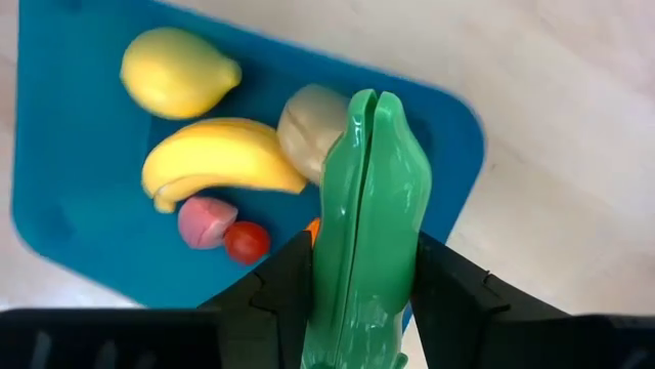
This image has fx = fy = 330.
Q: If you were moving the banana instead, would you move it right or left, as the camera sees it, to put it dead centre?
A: right
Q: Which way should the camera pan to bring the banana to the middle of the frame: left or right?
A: left
